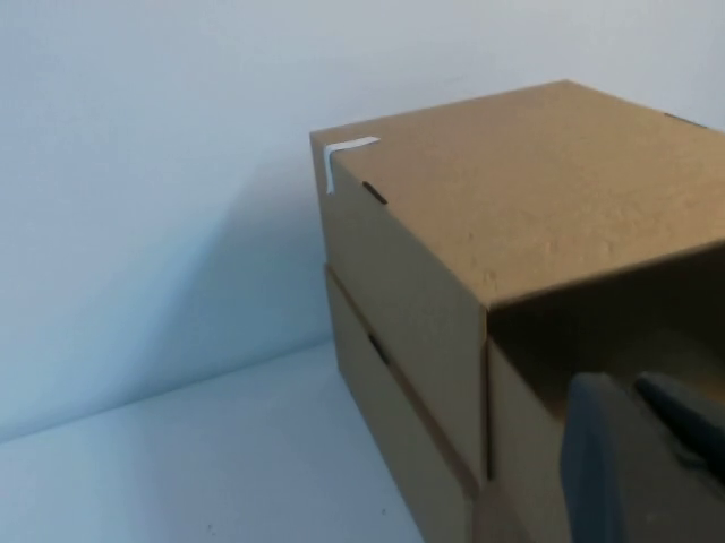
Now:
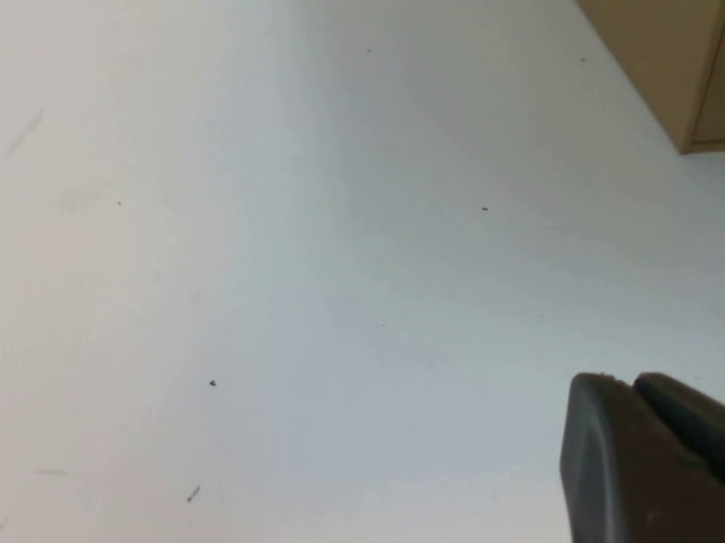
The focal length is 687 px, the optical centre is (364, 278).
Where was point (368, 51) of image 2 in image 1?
[224, 528]
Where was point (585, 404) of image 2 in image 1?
on the gripper
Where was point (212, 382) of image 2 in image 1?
out of view
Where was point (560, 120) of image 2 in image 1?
out of view
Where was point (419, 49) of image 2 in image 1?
[267, 517]
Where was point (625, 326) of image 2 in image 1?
out of view
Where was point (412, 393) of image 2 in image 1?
out of view
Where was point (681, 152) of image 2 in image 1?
out of view
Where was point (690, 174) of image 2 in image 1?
out of view
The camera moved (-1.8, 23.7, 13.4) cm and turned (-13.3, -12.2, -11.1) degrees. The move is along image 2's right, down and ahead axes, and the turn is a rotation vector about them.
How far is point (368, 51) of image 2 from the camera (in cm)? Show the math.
In image 1: (224, 528)
Lens distortion: small
Corrected for the turn = (224, 528) rotated by (13.3, 12.2, 11.1) degrees = (348, 340)
Disparity in y = 340 - 51 = 289 px
Pixels from centre = 340 - 278 = 62 px
Depth = (focal length × move down - pixels from centre × move ahead) / disparity = (687 × 23.7 - 62 × 13.4) / 289 = (16281.9 - 830.8) / 289 = 15451.1 / 289 = 53.5 cm
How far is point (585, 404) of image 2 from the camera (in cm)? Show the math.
In image 1: it moves with the camera, so can't triangulate
Depth ≈ 10.6 cm
